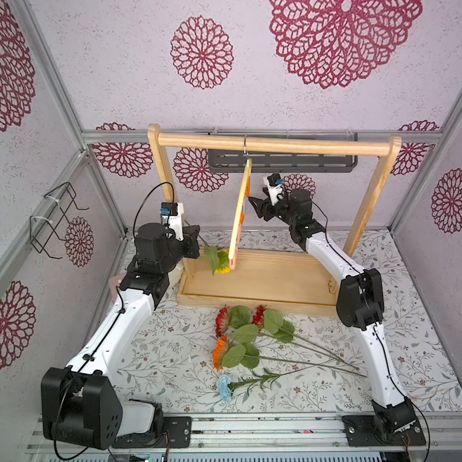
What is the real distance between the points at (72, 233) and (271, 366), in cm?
76.5
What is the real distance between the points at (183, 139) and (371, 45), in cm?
58.8
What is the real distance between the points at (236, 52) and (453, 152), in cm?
75.7
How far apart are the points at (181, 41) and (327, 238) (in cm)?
65.2
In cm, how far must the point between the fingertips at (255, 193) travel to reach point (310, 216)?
22.8
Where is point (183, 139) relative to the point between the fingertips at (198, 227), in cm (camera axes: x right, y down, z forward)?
-0.8, -17.9, -16.2
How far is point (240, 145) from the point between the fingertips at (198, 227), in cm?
26.5
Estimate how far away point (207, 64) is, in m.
0.80
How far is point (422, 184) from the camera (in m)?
1.08
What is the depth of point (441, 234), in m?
0.99
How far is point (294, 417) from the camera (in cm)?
78.8
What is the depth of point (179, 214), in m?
0.69
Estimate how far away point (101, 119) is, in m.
0.91
